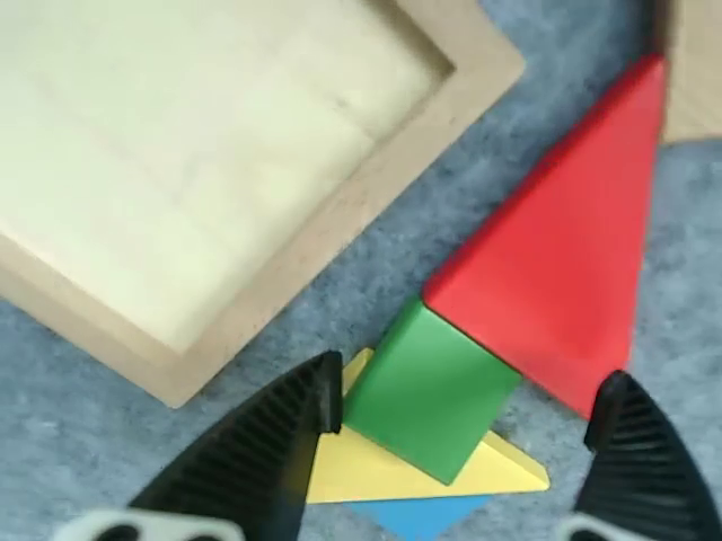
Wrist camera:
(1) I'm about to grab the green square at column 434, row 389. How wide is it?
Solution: Around 3.4 centimeters across.
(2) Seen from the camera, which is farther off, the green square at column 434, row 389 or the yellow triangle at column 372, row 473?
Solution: My answer is the yellow triangle.
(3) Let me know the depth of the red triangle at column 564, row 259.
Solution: Close to 11.1 centimeters.
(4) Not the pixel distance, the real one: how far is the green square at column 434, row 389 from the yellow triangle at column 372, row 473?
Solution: Around 3.8 centimeters, point to point.
